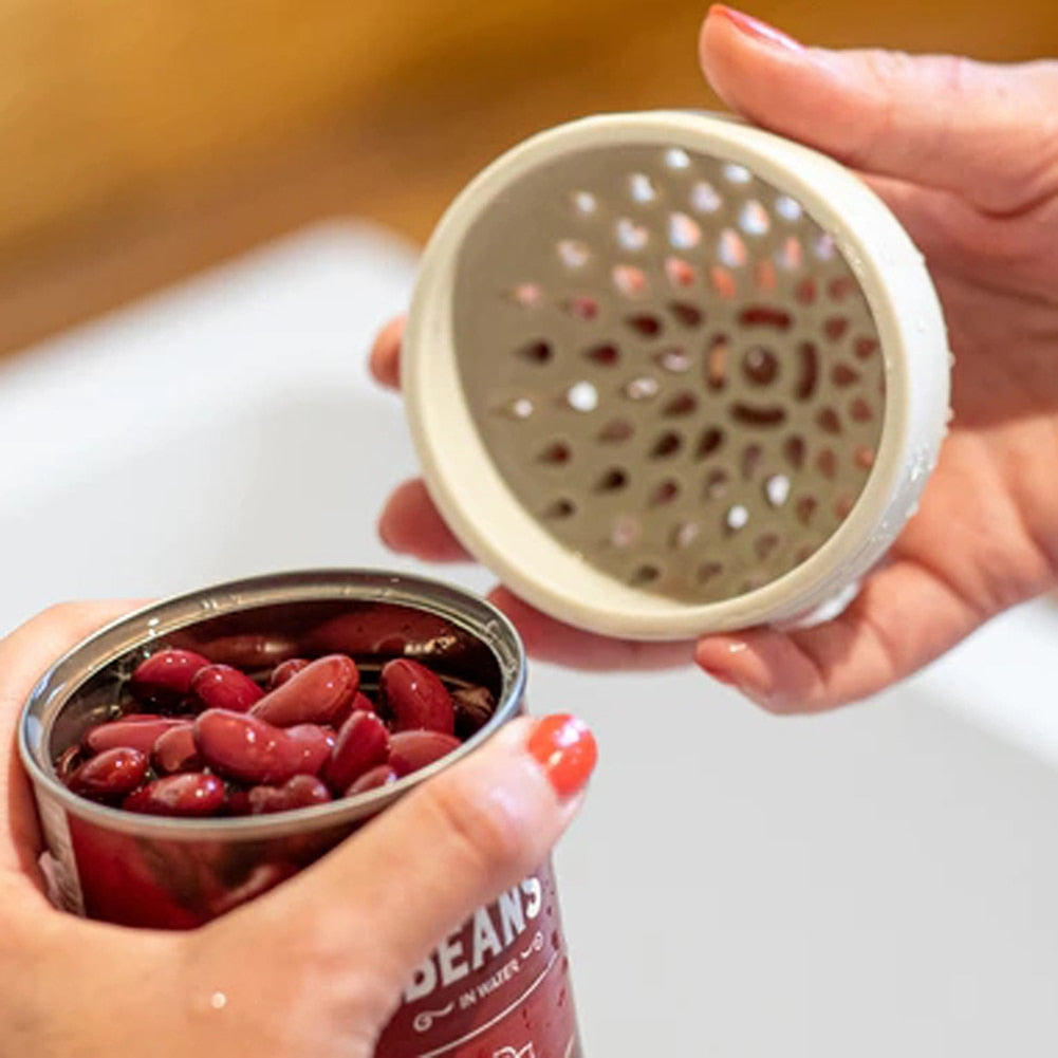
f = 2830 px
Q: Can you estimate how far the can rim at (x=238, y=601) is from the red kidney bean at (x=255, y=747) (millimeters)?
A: 37 millimetres
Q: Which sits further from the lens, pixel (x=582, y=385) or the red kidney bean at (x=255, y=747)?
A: pixel (x=582, y=385)
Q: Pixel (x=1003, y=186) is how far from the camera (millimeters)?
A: 505 millimetres
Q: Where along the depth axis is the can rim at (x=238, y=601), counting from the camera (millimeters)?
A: 392 millimetres
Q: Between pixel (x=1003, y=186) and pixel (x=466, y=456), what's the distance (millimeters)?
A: 107 millimetres
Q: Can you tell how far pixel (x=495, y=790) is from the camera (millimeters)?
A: 350 millimetres
